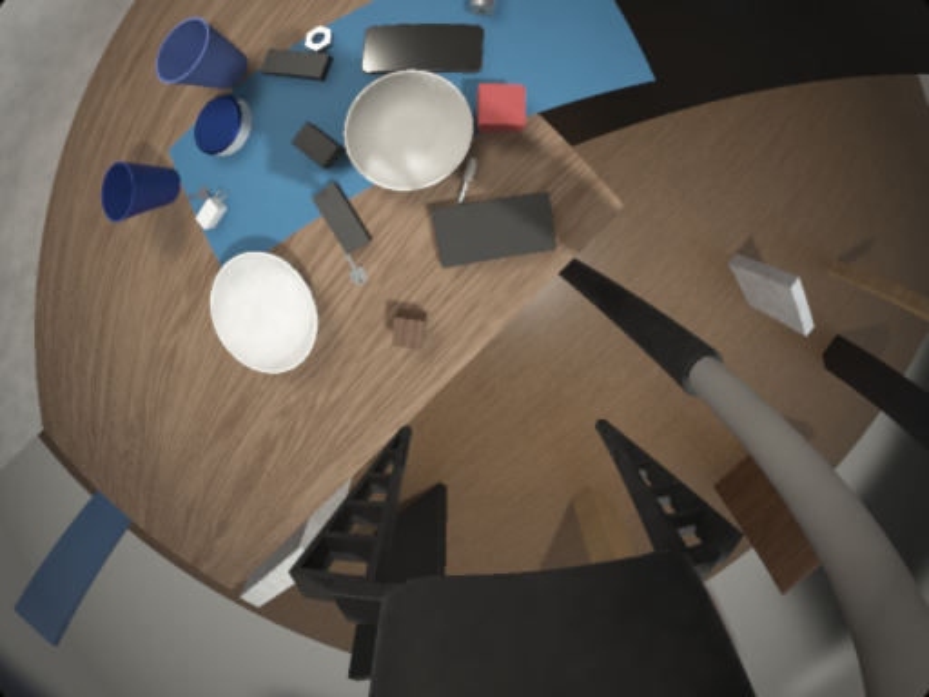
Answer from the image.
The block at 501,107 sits 34.1 cm from the gripper's fingertips.
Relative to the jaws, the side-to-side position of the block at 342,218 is 16.7 cm to the left.
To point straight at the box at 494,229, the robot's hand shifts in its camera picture up.
